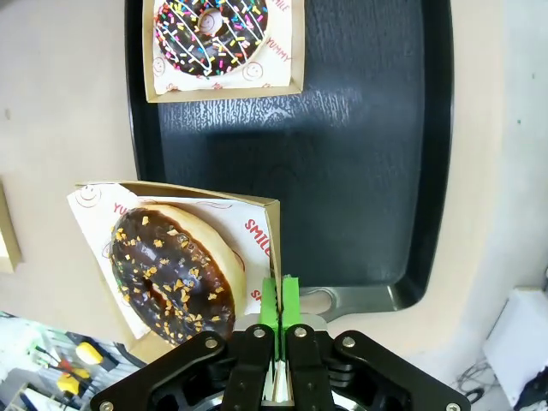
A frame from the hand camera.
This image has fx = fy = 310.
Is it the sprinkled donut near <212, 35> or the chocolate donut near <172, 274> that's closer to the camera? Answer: the chocolate donut
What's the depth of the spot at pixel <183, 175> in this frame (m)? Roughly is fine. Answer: approx. 0.29 metres
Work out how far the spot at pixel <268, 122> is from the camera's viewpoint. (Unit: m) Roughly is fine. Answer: approx. 0.27 metres
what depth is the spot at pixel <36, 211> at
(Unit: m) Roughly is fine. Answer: approx. 0.33 metres
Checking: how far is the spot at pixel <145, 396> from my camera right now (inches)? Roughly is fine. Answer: approx. 3 inches
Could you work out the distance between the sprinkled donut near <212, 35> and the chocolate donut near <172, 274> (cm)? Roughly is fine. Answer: approx. 18 centimetres
